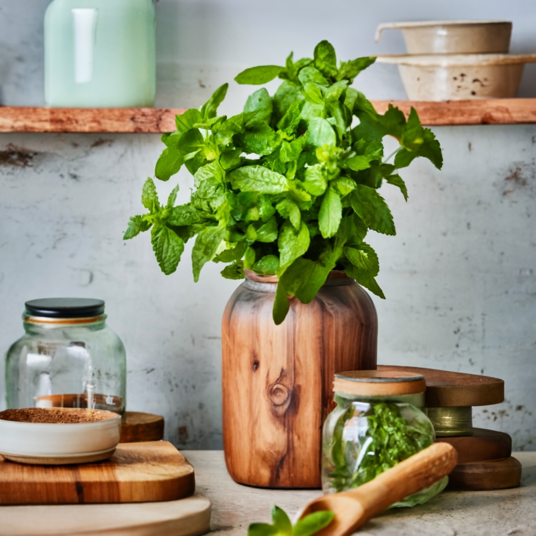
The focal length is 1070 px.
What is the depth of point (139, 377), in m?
1.31
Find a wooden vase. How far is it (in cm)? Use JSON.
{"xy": [287, 375], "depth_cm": 103.4}
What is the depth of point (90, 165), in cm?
128.8
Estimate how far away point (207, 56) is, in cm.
128.8
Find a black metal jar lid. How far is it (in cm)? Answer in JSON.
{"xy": [65, 308], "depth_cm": 112.5}
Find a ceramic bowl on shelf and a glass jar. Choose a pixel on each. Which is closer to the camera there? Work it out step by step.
Ceramic bowl on shelf: pixel (453, 36), depth: about 116.9 cm
Glass jar: pixel (376, 429), depth: about 95.6 cm
Depths: 95.6 < 116.9
Closer to the camera: glass jar
